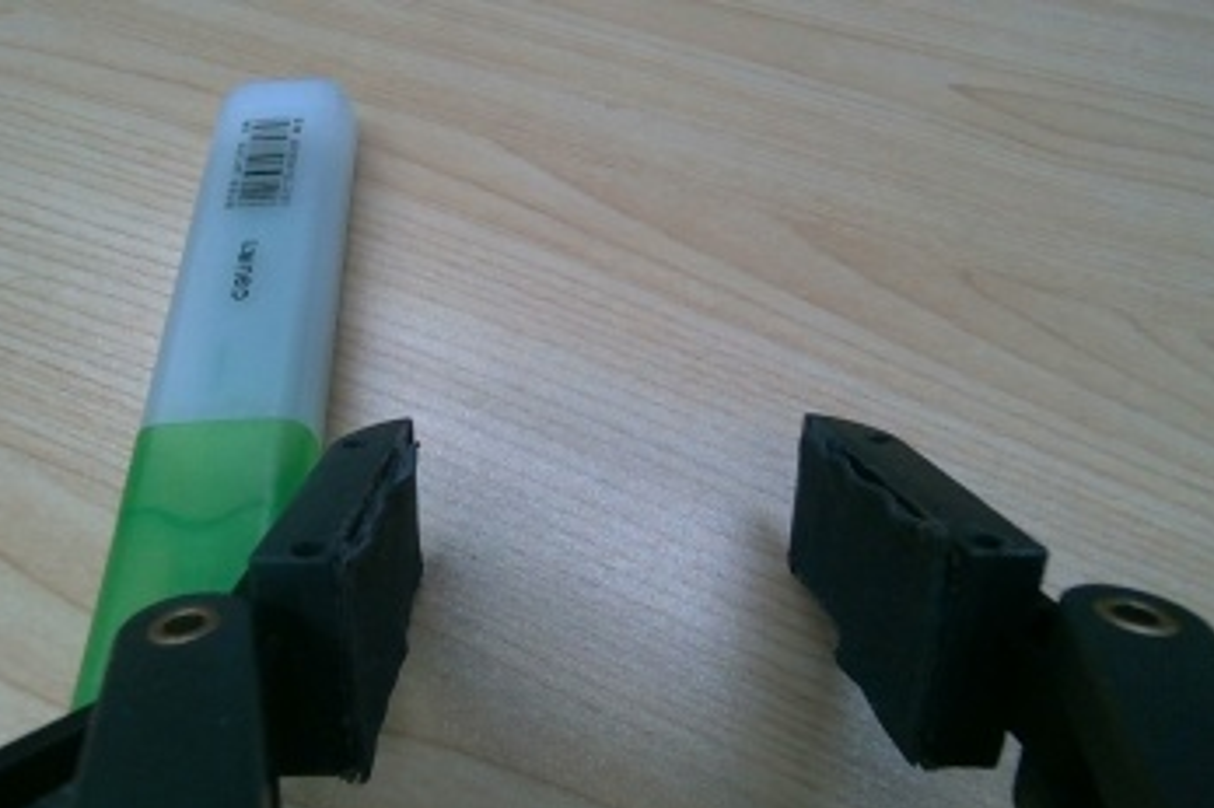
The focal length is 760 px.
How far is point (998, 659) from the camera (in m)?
0.066
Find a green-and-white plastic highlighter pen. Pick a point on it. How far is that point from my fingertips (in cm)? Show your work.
Where the fingertips would meet: at (601, 463), depth: about 11.2 cm
Green-and-white plastic highlighter pen: at (225, 456), depth: about 10.3 cm
Ahead = object depth - fingertip depth = 10.3 - 11.2 = -0.9 cm
Right of the fingertips: about -5.2 cm
Down from the fingertips: about -0.1 cm
Straight-line distance = sqrt(ahead^2 + right^2 + down^2) = sqrt((-0.9)^2 + (-5.2)^2 + (-0.1)^2) = 5.3 cm
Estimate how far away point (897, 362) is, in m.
0.129
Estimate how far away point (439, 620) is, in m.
0.106
